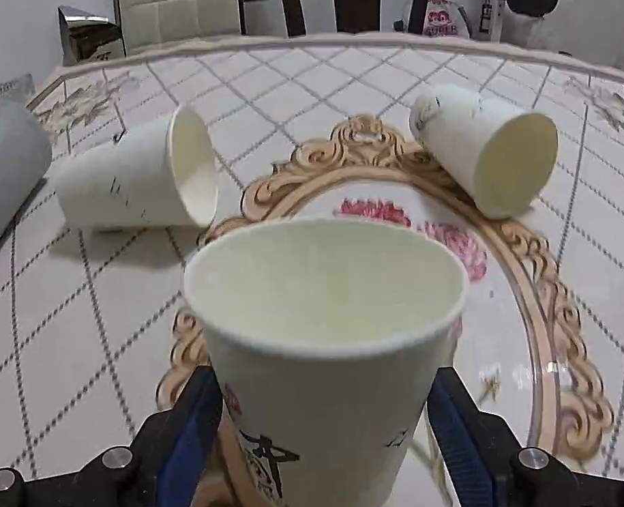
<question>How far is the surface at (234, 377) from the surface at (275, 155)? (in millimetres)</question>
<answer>237 millimetres</answer>
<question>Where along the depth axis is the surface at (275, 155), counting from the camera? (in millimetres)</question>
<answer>304 millimetres</answer>
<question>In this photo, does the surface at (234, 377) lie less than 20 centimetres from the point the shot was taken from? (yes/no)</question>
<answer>yes</answer>
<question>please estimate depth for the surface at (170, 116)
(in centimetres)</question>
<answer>21.5 centimetres</answer>
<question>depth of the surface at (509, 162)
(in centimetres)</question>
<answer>22.4 centimetres</answer>
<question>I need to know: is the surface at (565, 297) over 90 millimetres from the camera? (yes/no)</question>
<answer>yes</answer>
